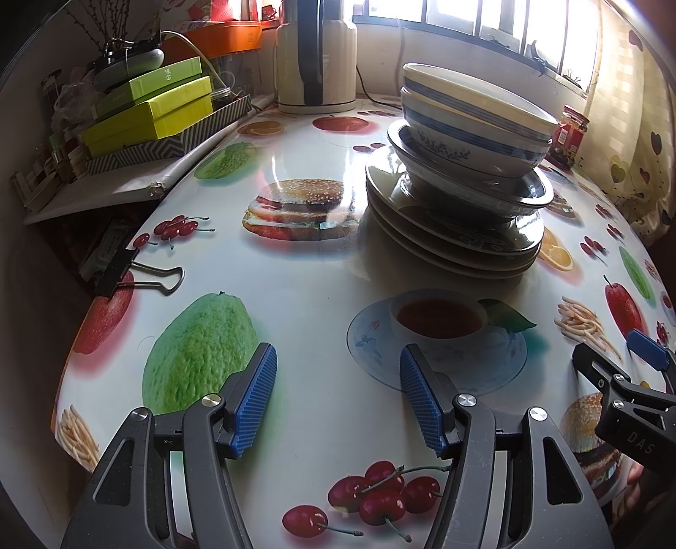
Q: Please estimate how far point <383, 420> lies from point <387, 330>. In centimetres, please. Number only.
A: 4.8
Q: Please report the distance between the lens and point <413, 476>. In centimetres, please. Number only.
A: 8.8
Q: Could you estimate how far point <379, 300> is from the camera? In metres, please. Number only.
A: 0.147
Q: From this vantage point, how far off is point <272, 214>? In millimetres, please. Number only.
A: 195
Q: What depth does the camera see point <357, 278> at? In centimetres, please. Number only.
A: 15.7
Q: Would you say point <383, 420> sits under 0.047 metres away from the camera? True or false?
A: false
